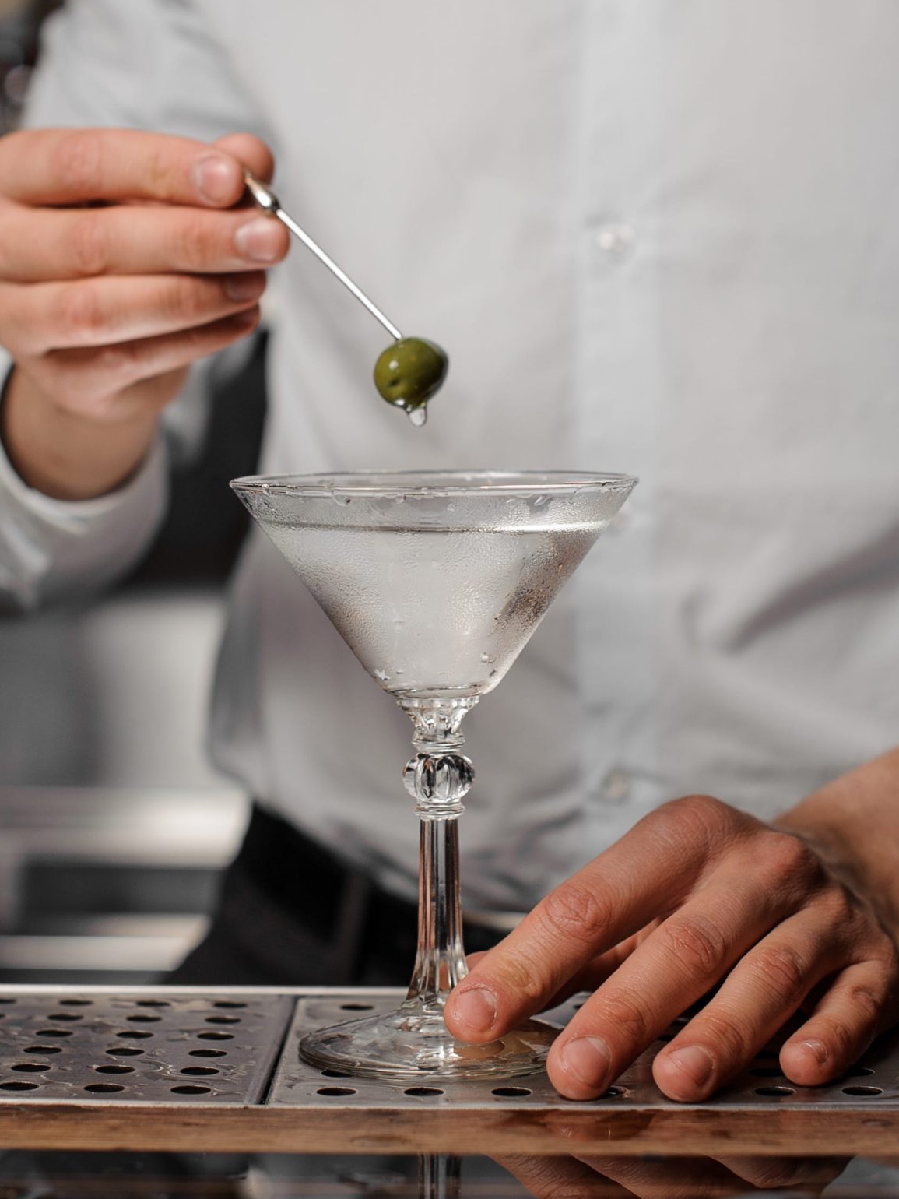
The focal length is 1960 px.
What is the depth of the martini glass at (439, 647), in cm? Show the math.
Edge pixels: (431, 471), (450, 1078)
Physical size ≈ 28.4 cm
Size in pixels = √((450 - 431)² + (1078 - 471)²) = 607 px
Depth = focal length × physical size / size in pixels = 1960 × 28.4 / 607 = 91.7 cm
